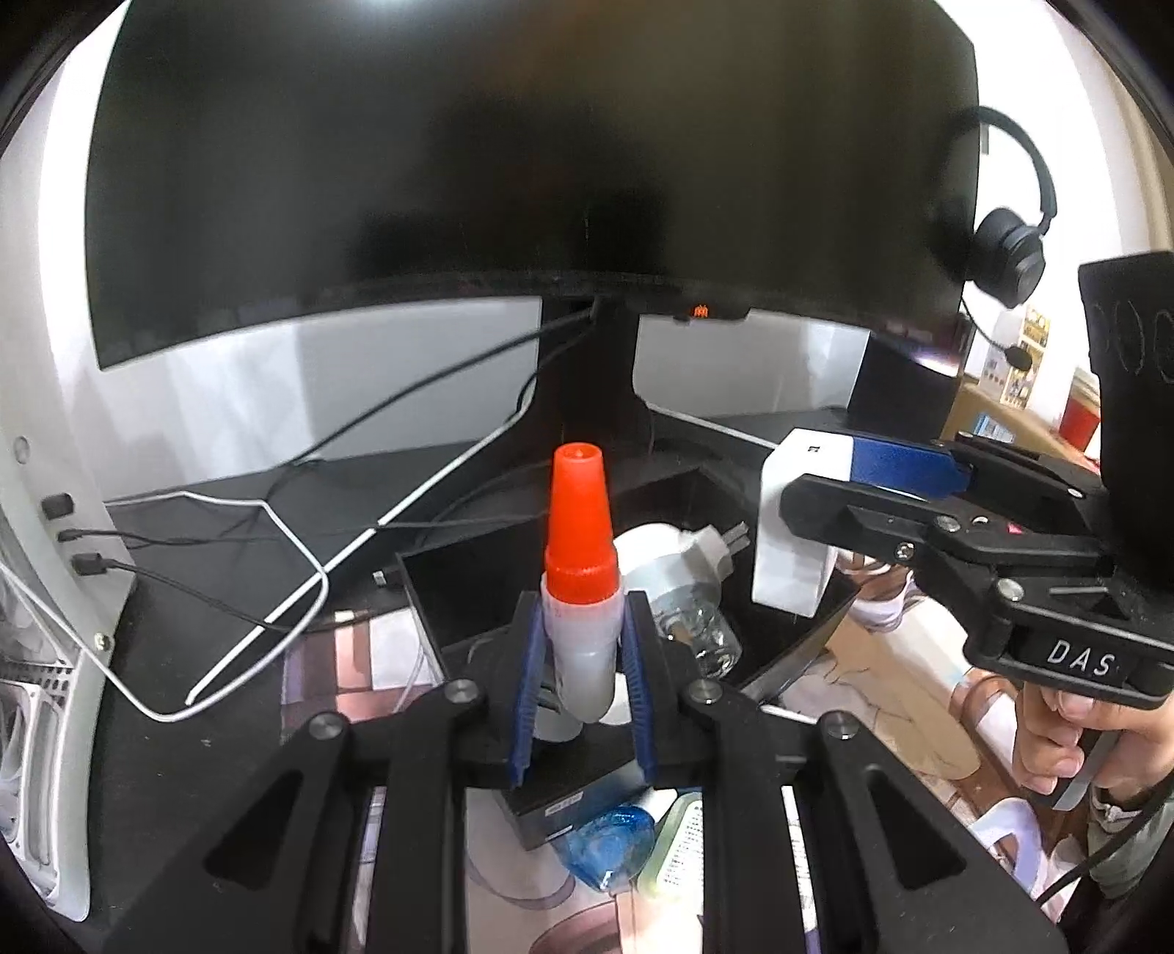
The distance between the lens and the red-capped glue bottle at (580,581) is 4.0 in.
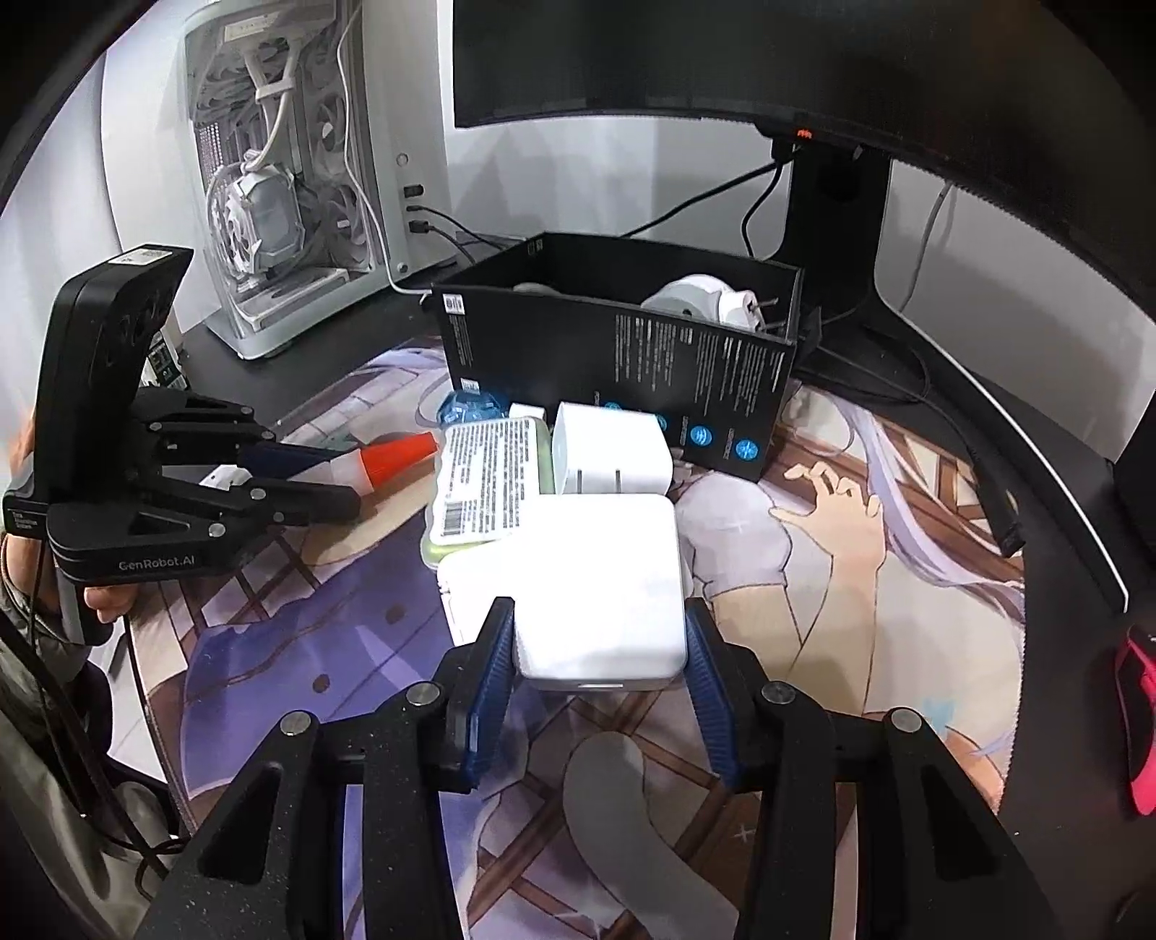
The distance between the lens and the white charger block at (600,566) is 4.6 in.
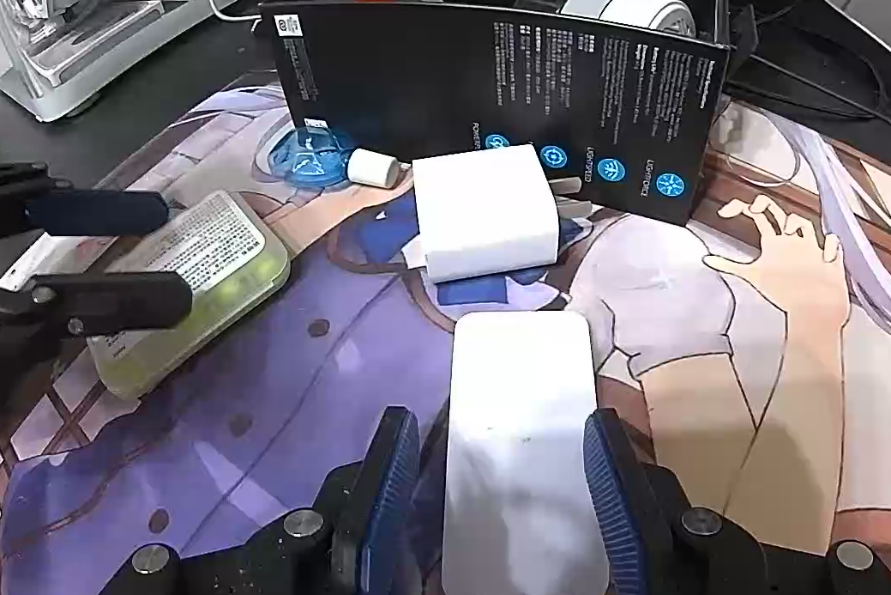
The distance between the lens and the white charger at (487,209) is 6.2 in.
